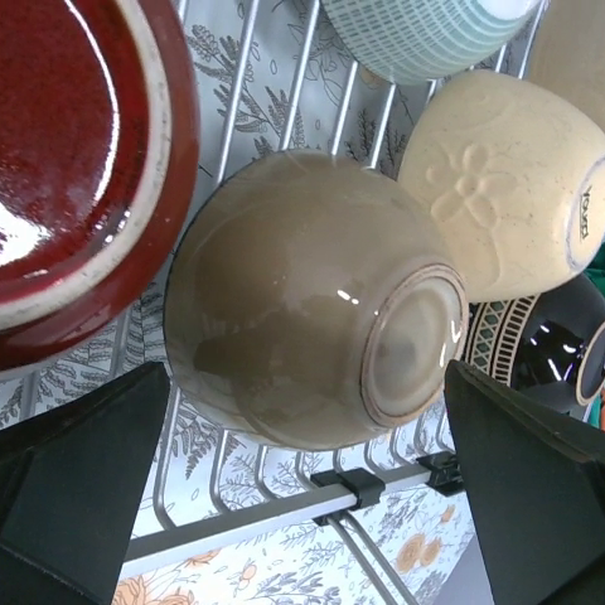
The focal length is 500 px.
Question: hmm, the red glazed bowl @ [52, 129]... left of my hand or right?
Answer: left

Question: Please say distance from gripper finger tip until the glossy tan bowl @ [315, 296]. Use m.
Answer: 0.027 metres

